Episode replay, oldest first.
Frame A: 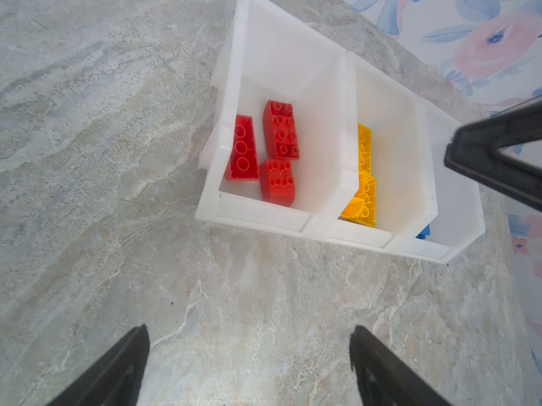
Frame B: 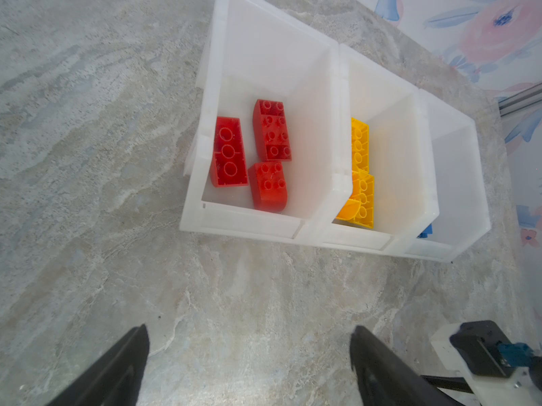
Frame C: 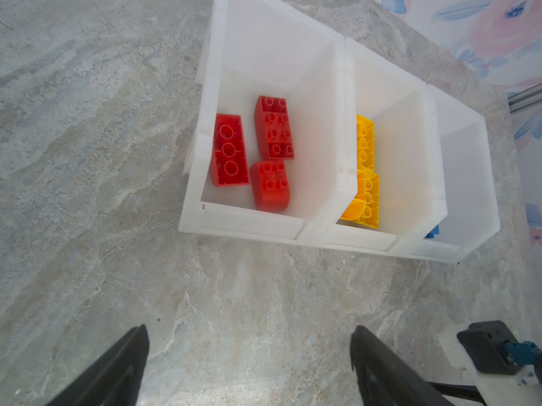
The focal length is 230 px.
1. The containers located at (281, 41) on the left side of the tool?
No.
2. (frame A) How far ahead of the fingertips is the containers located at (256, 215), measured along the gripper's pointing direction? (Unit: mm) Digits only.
117
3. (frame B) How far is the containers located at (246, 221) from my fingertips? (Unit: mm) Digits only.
106
